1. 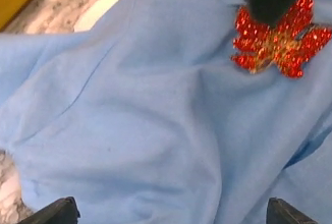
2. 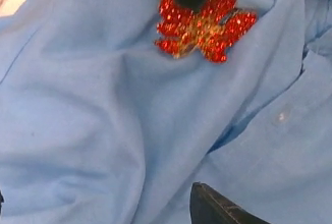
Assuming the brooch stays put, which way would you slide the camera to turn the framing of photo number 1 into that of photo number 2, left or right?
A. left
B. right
B.
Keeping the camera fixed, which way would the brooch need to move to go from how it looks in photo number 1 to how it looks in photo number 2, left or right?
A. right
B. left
B.
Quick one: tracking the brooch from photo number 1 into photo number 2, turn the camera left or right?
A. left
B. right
A.
